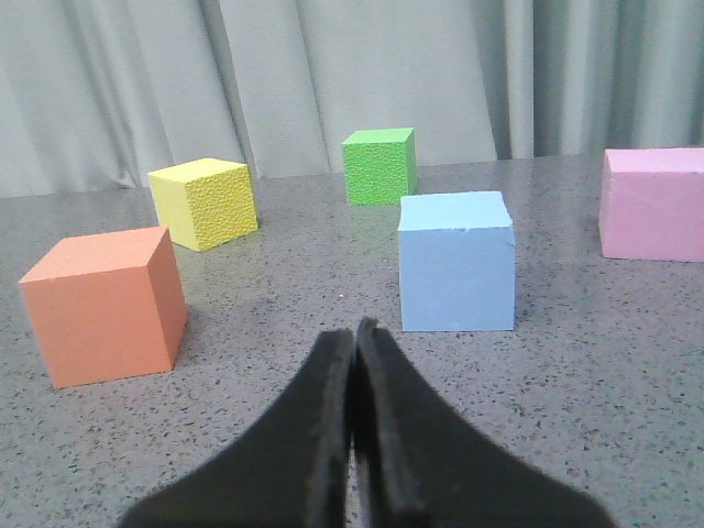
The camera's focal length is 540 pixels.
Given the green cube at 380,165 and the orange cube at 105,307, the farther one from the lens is the green cube.
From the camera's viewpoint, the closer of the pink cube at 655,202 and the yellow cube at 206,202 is the pink cube.
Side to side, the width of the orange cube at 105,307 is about 8.2 cm.
